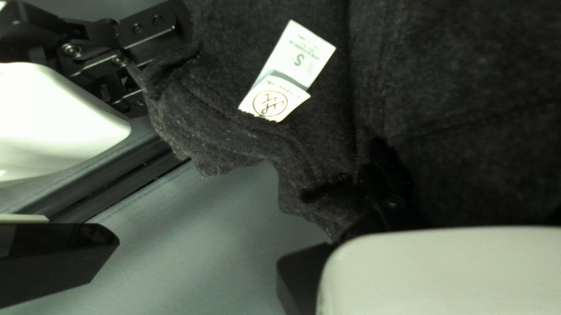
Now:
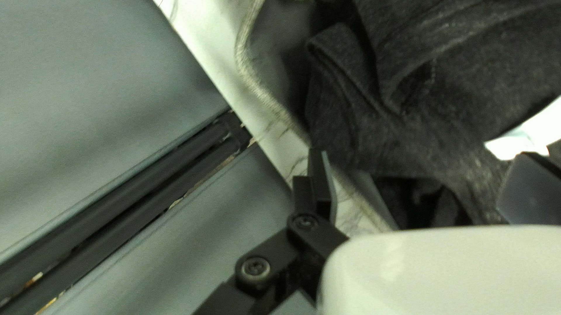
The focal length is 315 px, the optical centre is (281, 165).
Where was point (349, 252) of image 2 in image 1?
on the gripper
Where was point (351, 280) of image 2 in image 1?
on the gripper
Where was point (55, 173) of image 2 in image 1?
hidden
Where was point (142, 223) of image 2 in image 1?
[160, 168]
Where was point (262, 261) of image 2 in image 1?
on the gripper
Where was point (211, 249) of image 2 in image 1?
[217, 195]
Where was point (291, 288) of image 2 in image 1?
on the gripper
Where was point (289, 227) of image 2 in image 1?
on the gripper
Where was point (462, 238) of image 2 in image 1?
on the gripper
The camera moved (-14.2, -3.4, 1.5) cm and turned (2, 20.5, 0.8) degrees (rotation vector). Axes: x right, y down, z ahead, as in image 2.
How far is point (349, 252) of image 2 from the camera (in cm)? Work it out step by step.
Same point in image 1: it moves with the camera, so can't triangulate
Estimated depth ≈ 7.3 cm
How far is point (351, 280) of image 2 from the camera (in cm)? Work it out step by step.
Same point in image 1: it moves with the camera, so can't triangulate
Estimated depth ≈ 6.7 cm
